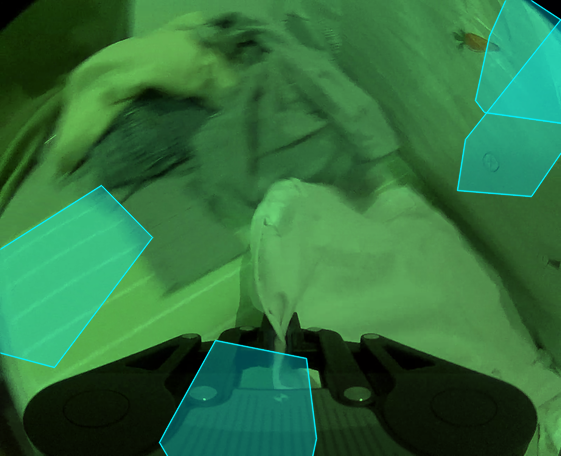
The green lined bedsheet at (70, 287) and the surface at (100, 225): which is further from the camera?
The surface at (100, 225).
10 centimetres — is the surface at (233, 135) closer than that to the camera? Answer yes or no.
No.
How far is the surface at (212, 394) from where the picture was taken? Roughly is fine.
Approximately 6 centimetres.
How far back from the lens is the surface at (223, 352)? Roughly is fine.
Approximately 8 centimetres.
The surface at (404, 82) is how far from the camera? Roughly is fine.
Approximately 31 centimetres.
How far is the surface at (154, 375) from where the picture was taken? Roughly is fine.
Approximately 6 centimetres.
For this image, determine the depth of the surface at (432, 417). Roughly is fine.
Approximately 4 centimetres.
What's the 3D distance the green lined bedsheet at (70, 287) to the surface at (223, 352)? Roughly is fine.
Approximately 20 centimetres.
